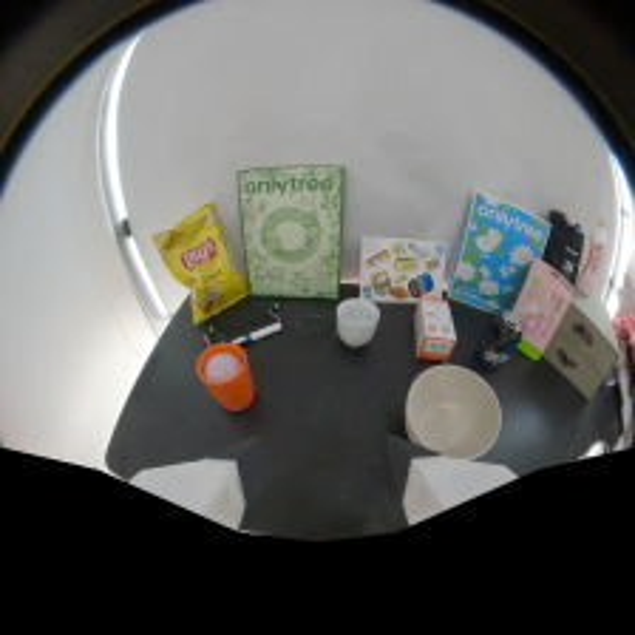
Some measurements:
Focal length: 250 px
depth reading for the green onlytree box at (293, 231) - 47 cm
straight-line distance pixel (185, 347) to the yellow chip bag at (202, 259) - 18 cm
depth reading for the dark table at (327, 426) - 34 cm
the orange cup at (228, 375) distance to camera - 31 cm
